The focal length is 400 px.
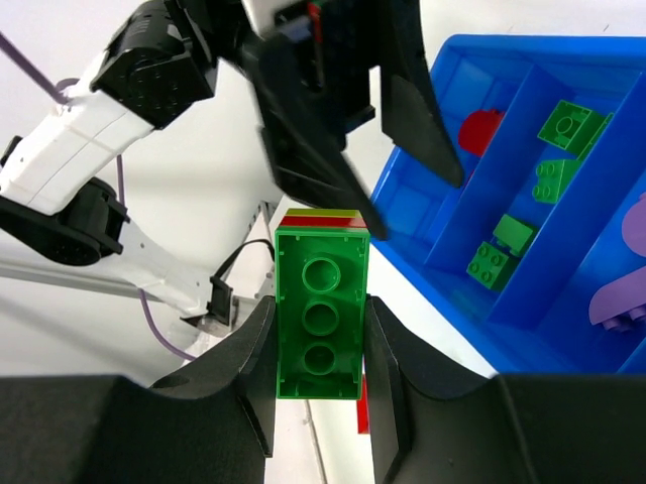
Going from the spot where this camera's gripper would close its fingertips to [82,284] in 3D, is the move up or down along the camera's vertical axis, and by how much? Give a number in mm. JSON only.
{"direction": "down", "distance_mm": 65}

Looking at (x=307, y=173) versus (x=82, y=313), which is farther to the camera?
(x=82, y=313)

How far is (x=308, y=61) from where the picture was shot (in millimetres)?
234

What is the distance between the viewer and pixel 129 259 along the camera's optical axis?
1.633 ft

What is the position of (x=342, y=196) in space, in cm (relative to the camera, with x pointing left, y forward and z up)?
(-0.7, 23.3, 3.0)

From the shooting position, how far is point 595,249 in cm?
27.9

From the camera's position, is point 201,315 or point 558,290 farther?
point 201,315

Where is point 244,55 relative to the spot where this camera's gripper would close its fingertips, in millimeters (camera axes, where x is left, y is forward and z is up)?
(38, 42, 114)

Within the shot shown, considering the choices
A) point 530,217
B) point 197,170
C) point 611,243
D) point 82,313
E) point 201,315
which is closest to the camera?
point 611,243

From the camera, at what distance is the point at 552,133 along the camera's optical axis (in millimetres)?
312

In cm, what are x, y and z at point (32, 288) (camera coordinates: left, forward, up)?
(78.2, 103.2, -11.0)

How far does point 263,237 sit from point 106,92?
593 mm

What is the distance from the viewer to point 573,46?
242 millimetres

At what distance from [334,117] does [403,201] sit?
17.1 centimetres

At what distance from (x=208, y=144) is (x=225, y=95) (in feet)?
0.380

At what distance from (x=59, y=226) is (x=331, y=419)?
0.391m

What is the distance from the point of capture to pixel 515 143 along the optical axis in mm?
319

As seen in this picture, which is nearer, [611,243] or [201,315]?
[611,243]

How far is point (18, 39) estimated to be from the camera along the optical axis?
26.50 inches

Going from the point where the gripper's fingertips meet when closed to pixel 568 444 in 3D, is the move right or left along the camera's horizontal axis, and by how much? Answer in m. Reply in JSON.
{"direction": "right", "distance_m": 0.021}

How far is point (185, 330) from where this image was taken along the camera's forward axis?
3.914 ft

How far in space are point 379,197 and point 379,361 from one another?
0.324 meters

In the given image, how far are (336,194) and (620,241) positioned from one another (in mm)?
198

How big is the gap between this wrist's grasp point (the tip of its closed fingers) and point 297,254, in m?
0.027

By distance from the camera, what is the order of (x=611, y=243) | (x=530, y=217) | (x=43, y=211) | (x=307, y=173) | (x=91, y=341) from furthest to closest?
(x=91, y=341), (x=43, y=211), (x=530, y=217), (x=611, y=243), (x=307, y=173)

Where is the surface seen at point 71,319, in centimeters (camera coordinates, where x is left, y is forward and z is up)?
(74.2, 112.5, -20.7)

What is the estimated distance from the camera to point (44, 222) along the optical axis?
0.400m
